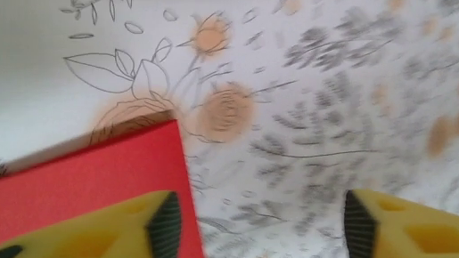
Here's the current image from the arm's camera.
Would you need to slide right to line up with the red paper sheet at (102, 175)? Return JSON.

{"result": false}

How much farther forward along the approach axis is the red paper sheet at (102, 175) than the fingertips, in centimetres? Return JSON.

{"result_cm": 3.5}

